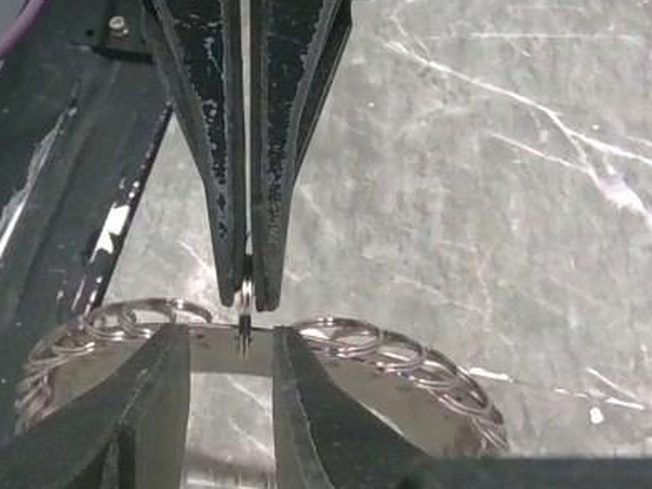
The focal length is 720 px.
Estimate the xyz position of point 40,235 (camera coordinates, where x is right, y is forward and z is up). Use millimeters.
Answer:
(-164, 399, 5)

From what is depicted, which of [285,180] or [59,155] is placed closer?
[285,180]

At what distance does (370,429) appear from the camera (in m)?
0.09

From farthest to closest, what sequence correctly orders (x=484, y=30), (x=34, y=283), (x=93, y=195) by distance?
1. (x=484, y=30)
2. (x=93, y=195)
3. (x=34, y=283)

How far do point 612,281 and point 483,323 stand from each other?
7.0 centimetres

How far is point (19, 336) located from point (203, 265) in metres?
0.11

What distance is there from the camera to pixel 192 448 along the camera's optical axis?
0.35 metres

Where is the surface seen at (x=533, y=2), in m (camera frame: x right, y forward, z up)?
(0.128, 0.468, 0.152)

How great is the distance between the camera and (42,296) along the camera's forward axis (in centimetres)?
38.3

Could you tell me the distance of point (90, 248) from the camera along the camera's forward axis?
39.7cm

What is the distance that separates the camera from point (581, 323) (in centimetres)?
37.3

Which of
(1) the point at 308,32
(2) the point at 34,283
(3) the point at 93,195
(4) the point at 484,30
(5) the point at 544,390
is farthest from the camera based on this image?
(4) the point at 484,30

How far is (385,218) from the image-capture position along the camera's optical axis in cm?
40.3

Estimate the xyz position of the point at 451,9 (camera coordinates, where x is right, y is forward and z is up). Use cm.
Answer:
(7.8, 46.8, 14.9)

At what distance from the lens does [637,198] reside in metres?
0.40

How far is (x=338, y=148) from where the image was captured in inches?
16.69

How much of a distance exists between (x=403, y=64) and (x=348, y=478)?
0.40 m

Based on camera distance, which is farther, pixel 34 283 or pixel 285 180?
pixel 34 283

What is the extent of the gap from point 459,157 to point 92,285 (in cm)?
21.8

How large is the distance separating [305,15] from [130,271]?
0.29m

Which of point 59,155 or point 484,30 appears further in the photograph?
point 484,30

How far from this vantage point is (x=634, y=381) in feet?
1.18

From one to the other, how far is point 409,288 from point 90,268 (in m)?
0.17
